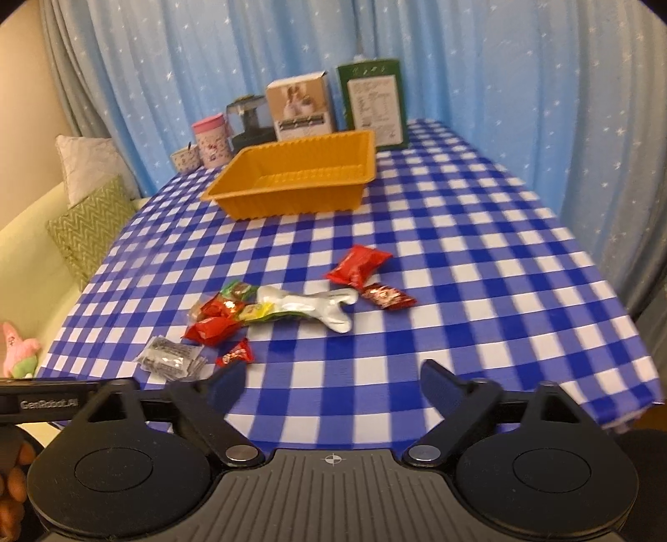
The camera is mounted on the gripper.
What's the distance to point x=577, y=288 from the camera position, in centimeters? Looks like 26.7 cm.
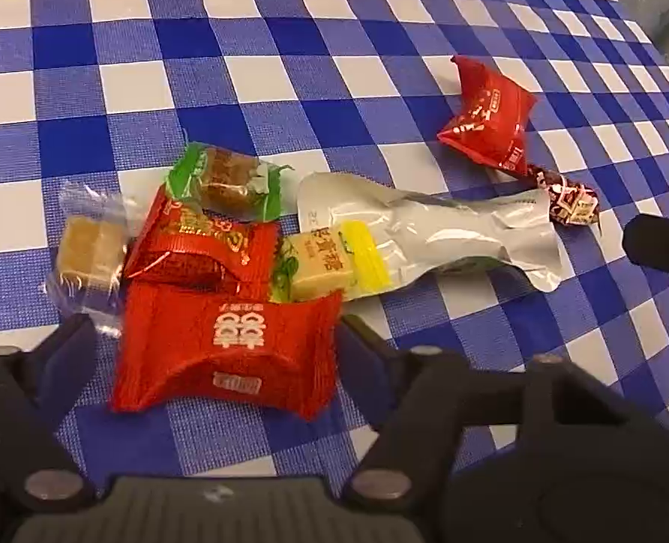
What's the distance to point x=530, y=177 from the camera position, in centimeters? Looks like 25.0 cm.
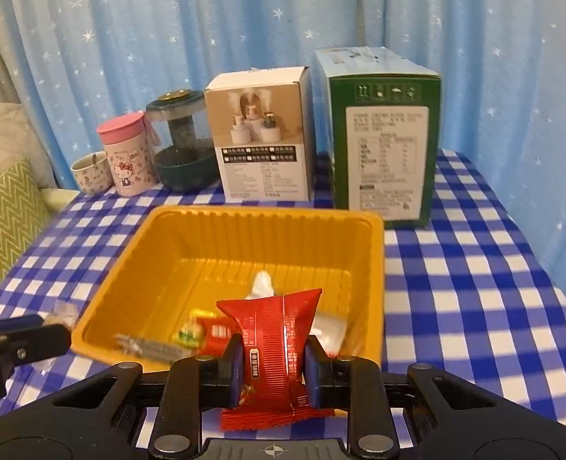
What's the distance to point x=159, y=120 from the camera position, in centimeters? Looks like 51.1 cm.
